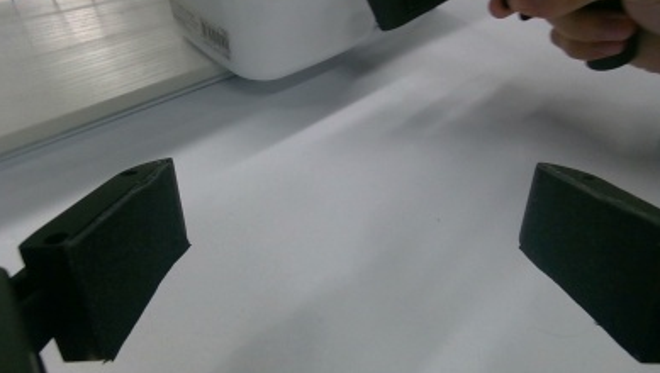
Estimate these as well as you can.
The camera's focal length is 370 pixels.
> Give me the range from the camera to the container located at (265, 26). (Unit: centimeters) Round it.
Roughly 20 cm from the viewpoint.
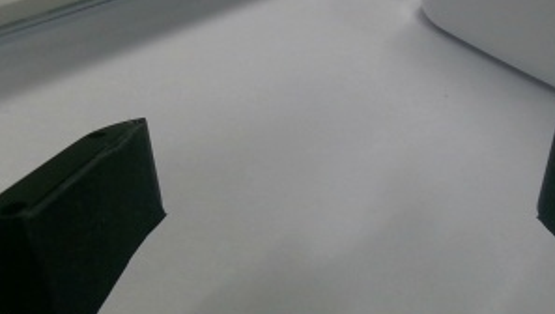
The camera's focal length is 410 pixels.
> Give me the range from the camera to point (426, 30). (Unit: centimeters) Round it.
Roughly 22 cm from the viewpoint.
